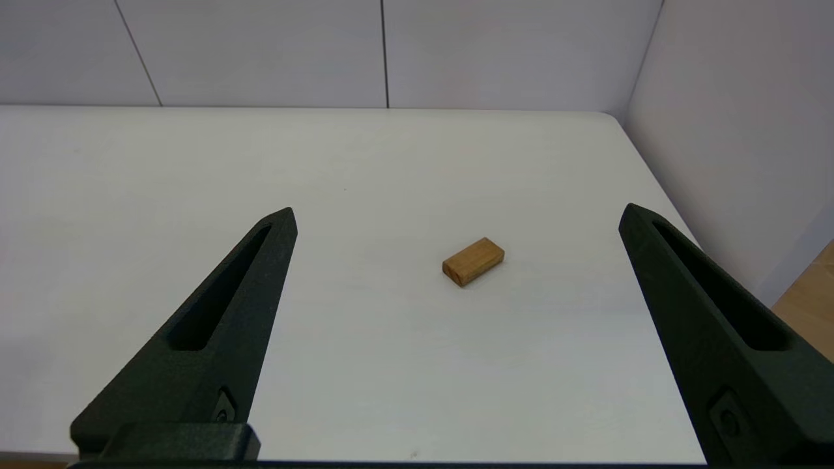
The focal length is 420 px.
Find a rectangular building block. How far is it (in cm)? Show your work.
Position in the image: (472, 261)
Opposite edges: (465, 248), (482, 275)
Apparent size = sqrt((482 - 465)^2 + (275 - 248)^2) = 32 px
Physical size: about 3.4 cm
Distance = focal length * physical size / apparent size = 420 * 3.4 / 32 = 44.6 cm
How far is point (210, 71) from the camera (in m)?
0.71
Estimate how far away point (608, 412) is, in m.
0.33
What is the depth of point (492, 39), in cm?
65.5
